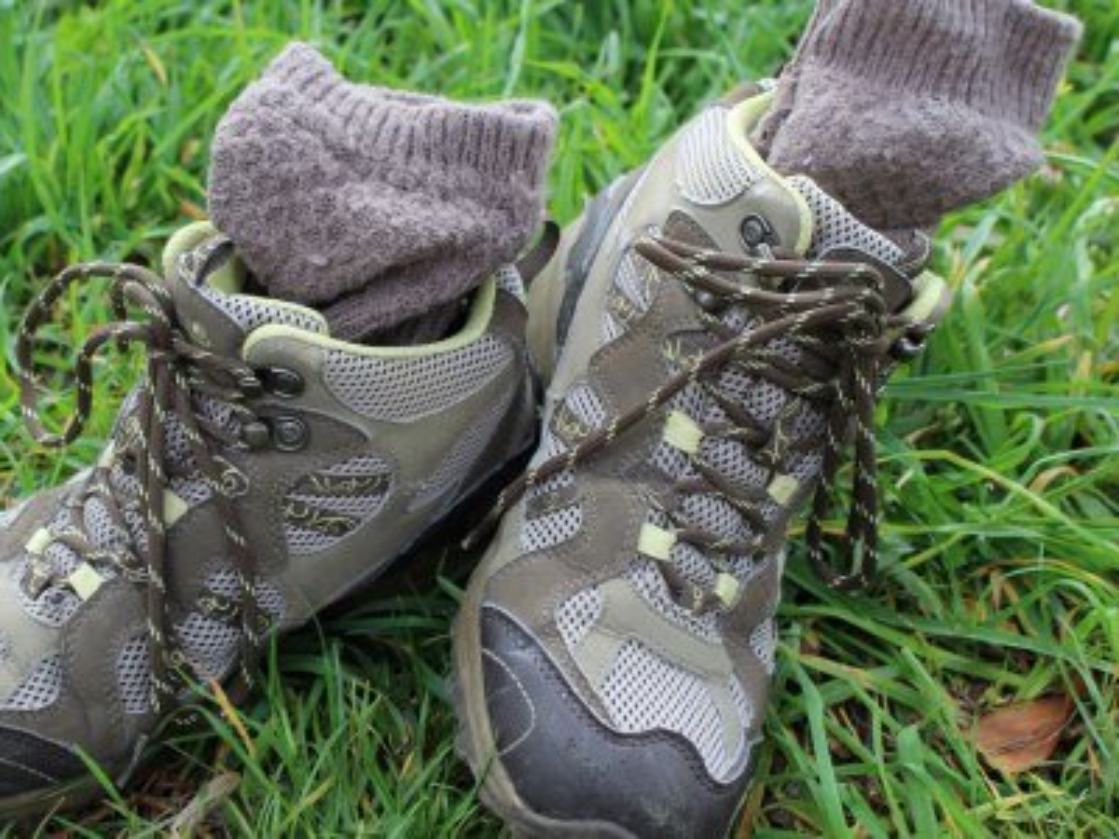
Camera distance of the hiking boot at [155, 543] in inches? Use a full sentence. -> The camera sees the hiking boot at [155, 543] at a depth of 31.7 inches.
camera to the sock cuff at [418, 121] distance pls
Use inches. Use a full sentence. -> The estimated depth of the sock cuff at [418, 121] from the camera is 31.8 inches.
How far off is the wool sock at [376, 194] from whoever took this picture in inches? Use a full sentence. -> The wool sock at [376, 194] appears at a camera distance of 31.4 inches.
